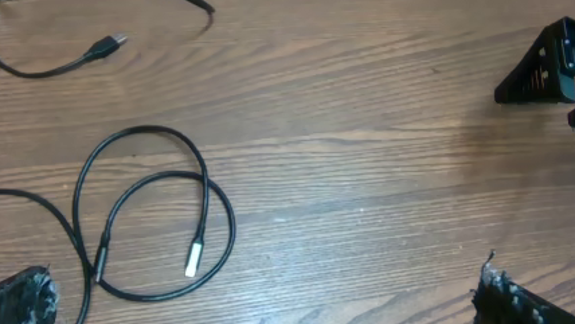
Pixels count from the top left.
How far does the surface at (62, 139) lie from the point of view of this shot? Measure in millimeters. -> approximately 404 millimeters
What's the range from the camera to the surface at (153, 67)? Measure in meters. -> approximately 0.450 meters
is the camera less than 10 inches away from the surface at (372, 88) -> nope
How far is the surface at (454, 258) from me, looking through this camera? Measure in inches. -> approximately 16.3 inches
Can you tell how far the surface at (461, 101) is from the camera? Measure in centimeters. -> approximately 49.1 centimeters
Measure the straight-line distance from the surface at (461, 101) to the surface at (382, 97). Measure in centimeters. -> approximately 9.2 centimeters
